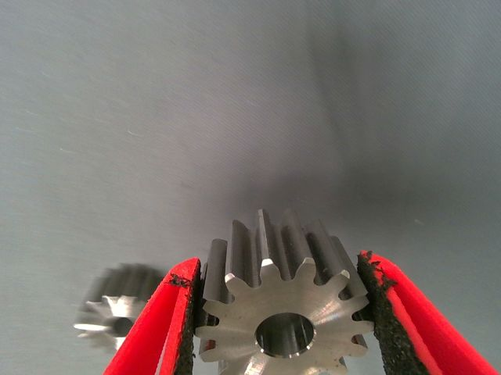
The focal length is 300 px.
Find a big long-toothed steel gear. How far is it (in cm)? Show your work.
Location: (284, 292)
Edges: (203, 292), (365, 292)
Apparent size = 365 − 203 = 162 px
Physical size ≈ 4.2 cm
Depth = focal length × physical size ÷ apparent size = 300 × 4.2 ÷ 162 = 7.8 cm
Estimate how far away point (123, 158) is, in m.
0.14
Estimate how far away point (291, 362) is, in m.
0.08
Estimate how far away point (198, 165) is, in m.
0.15
